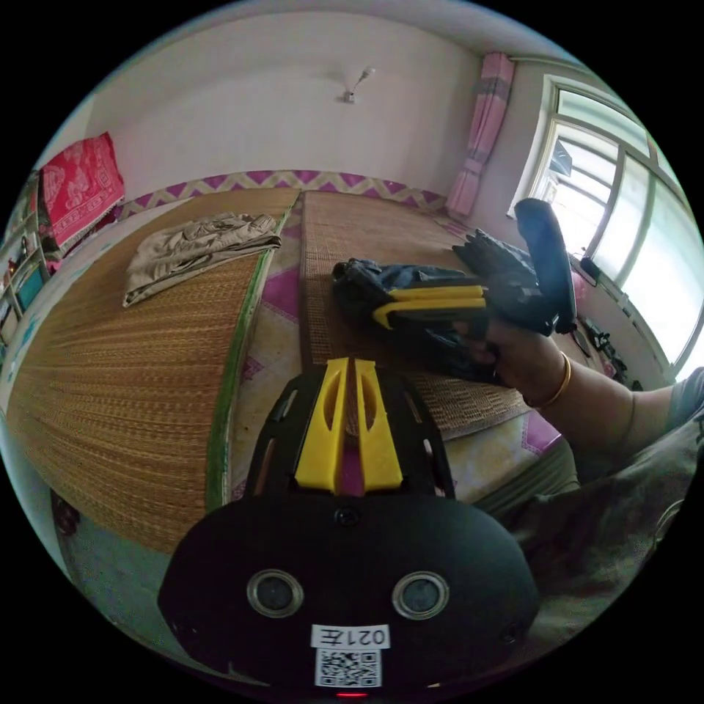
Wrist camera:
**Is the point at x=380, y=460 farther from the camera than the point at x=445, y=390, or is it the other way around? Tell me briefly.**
The point at x=445, y=390, by depth.

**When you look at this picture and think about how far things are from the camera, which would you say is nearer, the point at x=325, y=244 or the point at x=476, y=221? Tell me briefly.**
The point at x=325, y=244 sits closer.

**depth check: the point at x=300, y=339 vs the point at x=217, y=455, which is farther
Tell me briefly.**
That would be the point at x=300, y=339.

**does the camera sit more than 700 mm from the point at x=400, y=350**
no

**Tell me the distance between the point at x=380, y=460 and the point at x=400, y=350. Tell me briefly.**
Estimated: 245 mm.

